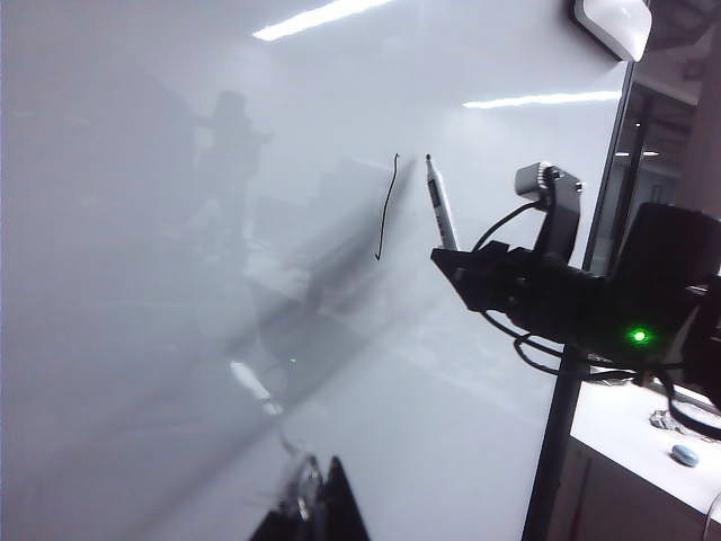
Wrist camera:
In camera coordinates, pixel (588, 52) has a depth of 61.5cm.
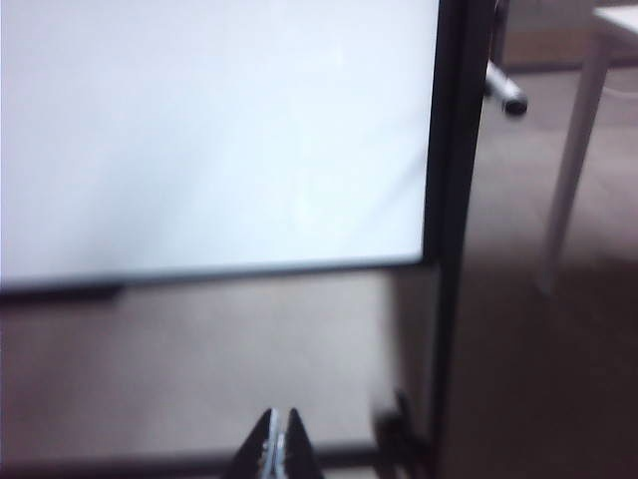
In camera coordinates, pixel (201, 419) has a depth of 115.8cm.
